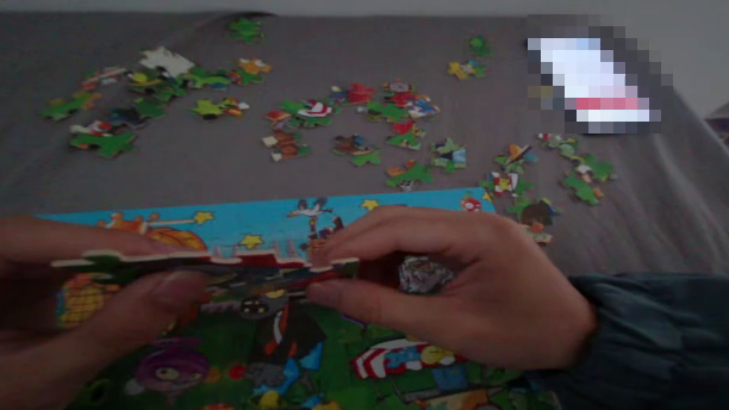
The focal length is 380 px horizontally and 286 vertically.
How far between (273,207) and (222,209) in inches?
1.27

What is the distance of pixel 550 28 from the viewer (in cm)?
40.6

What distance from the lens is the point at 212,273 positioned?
0.393 ft

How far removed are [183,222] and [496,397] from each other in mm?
228

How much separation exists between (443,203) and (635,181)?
172 millimetres

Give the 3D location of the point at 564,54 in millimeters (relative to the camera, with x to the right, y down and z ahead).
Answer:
(211, -212, 390)

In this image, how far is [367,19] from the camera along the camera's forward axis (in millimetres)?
376

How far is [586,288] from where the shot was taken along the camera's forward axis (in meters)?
0.17

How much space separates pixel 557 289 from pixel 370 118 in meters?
0.23

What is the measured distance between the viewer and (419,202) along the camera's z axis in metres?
0.28

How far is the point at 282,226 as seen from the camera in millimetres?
252

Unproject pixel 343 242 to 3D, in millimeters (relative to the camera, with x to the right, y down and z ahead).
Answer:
(-8, 20, 154)

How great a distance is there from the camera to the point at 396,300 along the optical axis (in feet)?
0.48

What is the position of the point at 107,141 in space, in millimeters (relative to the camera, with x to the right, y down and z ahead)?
(-174, -57, 270)

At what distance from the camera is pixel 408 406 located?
0.20m

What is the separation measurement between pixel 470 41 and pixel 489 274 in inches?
13.79

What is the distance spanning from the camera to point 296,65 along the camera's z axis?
0.33m
